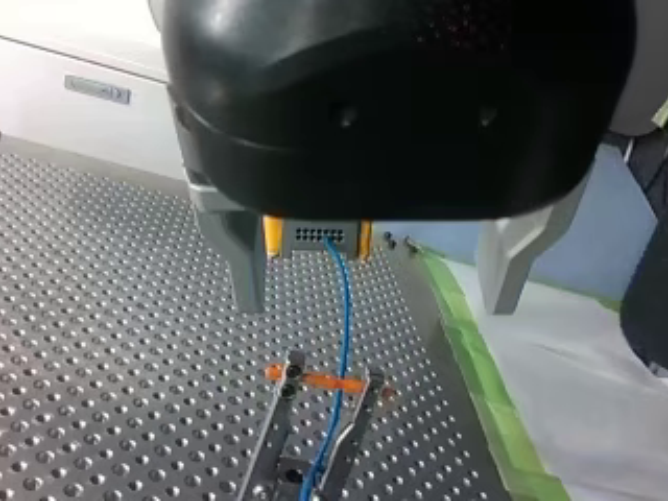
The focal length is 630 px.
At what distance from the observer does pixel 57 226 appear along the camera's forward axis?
0.593m

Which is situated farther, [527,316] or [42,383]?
[527,316]

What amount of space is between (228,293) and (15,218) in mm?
209

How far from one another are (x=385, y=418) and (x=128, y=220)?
1.147 ft

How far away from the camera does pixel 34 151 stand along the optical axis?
0.751 metres

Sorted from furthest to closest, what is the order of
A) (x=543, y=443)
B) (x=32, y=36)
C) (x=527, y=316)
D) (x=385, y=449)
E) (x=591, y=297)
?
(x=32, y=36) → (x=591, y=297) → (x=527, y=316) → (x=543, y=443) → (x=385, y=449)

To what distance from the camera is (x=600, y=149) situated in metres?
1.301

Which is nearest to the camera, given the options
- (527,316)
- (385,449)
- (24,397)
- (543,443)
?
(24,397)

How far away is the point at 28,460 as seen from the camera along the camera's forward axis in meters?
0.333

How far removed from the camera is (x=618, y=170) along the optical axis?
124.9cm

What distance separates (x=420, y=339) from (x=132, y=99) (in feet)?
2.804

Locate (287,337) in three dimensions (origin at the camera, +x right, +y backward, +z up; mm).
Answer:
(-40, -535, -74)

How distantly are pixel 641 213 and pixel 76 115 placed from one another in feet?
3.477

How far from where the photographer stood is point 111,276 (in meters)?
0.539

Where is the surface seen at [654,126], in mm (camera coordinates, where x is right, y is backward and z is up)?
(613, -1235, 237)

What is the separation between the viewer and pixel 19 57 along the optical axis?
3.808 ft

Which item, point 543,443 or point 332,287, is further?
point 332,287

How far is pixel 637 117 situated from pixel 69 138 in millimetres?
1094

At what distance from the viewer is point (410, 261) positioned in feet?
2.585

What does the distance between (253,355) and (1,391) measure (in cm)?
17.9

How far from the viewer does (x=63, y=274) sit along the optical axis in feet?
1.696

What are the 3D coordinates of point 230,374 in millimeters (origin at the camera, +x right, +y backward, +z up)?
(-75, -458, -90)

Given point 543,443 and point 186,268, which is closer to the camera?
point 543,443
